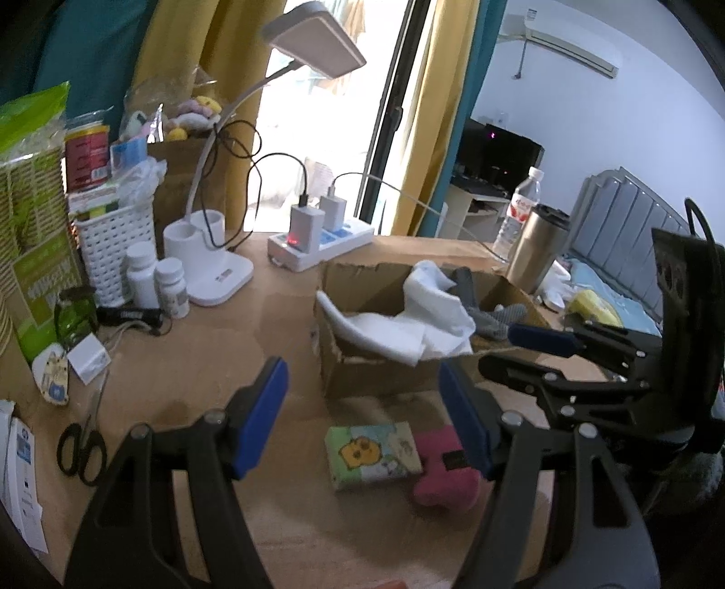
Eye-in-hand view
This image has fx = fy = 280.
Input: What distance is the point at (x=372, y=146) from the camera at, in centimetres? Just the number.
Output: 117.6
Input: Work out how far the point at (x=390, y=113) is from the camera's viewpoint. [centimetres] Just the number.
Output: 106.0
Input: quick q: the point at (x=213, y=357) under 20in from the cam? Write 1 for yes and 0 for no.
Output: 1
